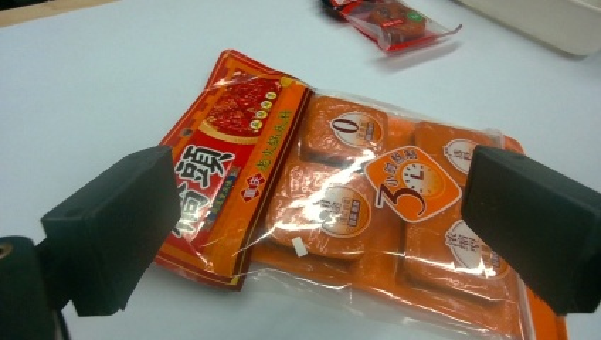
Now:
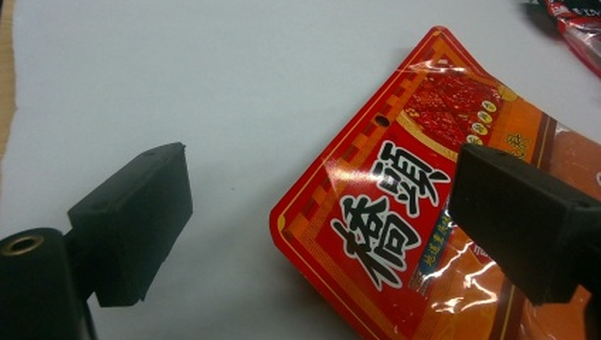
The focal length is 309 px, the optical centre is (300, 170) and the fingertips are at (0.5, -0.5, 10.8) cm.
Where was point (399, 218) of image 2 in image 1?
[194, 192]
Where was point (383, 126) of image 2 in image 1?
[187, 136]
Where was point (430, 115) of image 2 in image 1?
[224, 116]
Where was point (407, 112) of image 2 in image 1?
[207, 120]
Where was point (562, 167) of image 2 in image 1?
[310, 122]
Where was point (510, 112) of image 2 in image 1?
[285, 95]
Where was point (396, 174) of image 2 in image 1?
[193, 165]
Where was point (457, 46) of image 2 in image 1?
[244, 58]
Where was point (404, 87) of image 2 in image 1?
[208, 101]
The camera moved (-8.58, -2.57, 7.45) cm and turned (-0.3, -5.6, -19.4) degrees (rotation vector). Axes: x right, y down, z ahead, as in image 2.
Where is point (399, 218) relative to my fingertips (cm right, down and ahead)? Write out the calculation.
In image 1: (194, 192)
Lens distortion: small
Without the rotation = (194, 192) rotated by (0.3, 5.6, 19.4) degrees = (225, 159)
Shift in x = 225 - 399 = -174 px
Pixels from centre = 225 - 300 = -75 px
Depth = (focal length * move right - pixels from centre * move ahead) / shift = (309 * (-8.58) - (-75) * 7.45) / (-174) = (-2651.22 - (-558.75)) / (-174) = -2092.47 / (-174) = 12.0 cm
Right of the camera = (x - centre x) * depth / focal length = (399 - 300) * 12.0 / 309 = 3.8 cm
Down from the camera = (y - centre y) * depth / focal length = (218 - 170) * 12.0 / 309 = 1.9 cm
Offset = (right, down, depth) - fingertips = (3.8, 1.9, 12.0) - (0.5, -0.5, 10.8) = (3.3, 2.4, 1.2) cm
Would closing now pinch that exact spot? no
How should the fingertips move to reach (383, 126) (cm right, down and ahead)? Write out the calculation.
In image 1: (187, 136)
Lens distortion: small
Without the rotation = (187, 136) rotated by (0.3, 5.6, 19.4) degrees = (237, 106)
Shift in x = 237 - 383 = -146 px
Pixels from centre = 237 - 300 = -63 px
Depth = (focal length * move right - pixels from centre * move ahead) / shift = (309 * (-8.58) - (-63) * 7.45) / (-146) = (-2651.22 - (-469.35)) / (-146) = -2181.87 / (-146) = 14.9 cm
Right of the camera = (x - centre x) * depth / focal length = (383 - 300) * 14.9 / 309 = 4.0 cm
Down from the camera = (y - centre y) * depth / focal length = (126 - 170) * 14.9 / 309 = -2.1 cm
Offset = (right, down, depth) - fingertips = (4.0, -2.1, 14.9) - (0.5, -0.5, 10.8) = (3.5, -1.6, 4.1) cm
Would closing now pinch that exact spot? no
